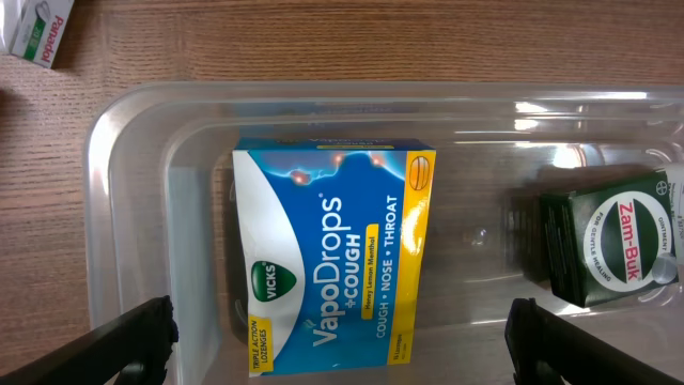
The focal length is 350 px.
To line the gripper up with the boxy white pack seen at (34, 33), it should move 13.7 centimetres left and 6.9 centimetres up.
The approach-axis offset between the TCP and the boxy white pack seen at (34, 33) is 9.8 centimetres.
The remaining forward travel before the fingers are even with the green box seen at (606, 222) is 8.9 centimetres.
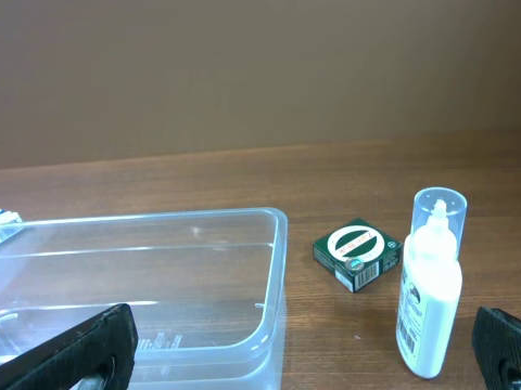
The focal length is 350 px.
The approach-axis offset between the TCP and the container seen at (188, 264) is 24.3 centimetres.
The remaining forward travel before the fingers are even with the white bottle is 10.3 centimetres.
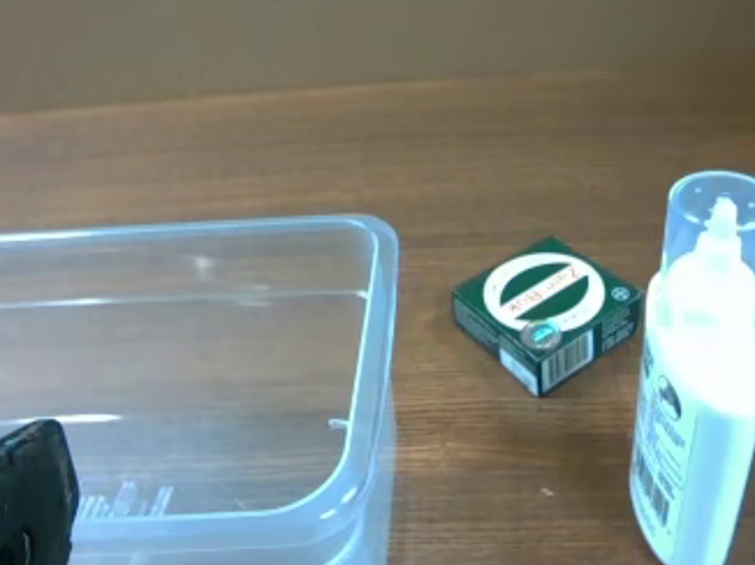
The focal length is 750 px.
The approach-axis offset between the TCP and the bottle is 10.3 centimetres.
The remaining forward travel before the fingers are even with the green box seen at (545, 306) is 21.6 centimetres.
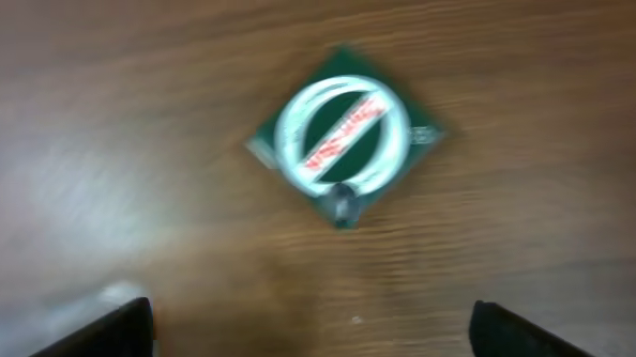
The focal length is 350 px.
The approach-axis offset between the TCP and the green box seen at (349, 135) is 8.1 centimetres.
